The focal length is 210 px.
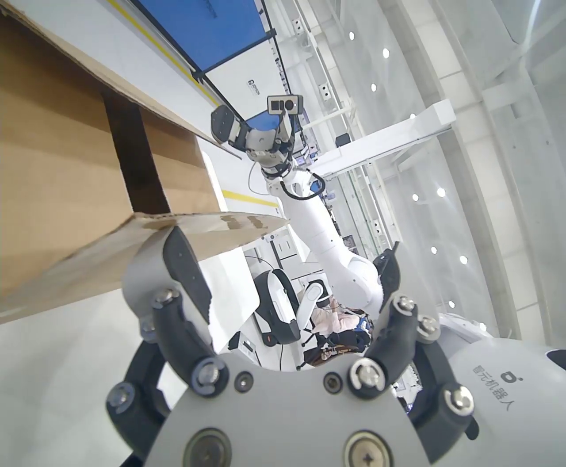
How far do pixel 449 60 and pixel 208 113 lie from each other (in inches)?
331.62

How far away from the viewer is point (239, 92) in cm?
322.1

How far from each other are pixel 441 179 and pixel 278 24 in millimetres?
8549

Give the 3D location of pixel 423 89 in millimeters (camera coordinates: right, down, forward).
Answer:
(4899, -5225, 7346)

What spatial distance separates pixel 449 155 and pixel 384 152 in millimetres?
2490

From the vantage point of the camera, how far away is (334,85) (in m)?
8.173

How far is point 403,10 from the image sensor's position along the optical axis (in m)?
6.347

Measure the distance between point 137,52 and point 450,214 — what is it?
399.96 inches

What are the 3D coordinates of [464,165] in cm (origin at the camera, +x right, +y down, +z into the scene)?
(623.3, -241.7, 724.1)

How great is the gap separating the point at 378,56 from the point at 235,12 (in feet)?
26.300

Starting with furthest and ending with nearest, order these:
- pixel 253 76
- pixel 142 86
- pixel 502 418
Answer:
pixel 253 76, pixel 142 86, pixel 502 418

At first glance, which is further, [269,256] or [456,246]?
[456,246]

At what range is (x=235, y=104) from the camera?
3.456 metres

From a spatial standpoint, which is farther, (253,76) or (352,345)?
(253,76)

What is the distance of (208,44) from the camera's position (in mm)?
2299

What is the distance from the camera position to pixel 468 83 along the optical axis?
6455mm

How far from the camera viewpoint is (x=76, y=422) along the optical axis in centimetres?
21.3

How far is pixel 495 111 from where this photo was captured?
21.165 feet

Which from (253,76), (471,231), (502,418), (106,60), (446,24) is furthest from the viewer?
(471,231)

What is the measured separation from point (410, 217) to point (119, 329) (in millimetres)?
10292

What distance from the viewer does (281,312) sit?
76.36 inches

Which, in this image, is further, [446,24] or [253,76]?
[446,24]

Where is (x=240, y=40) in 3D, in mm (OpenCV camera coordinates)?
(-580, -2285, 2395)
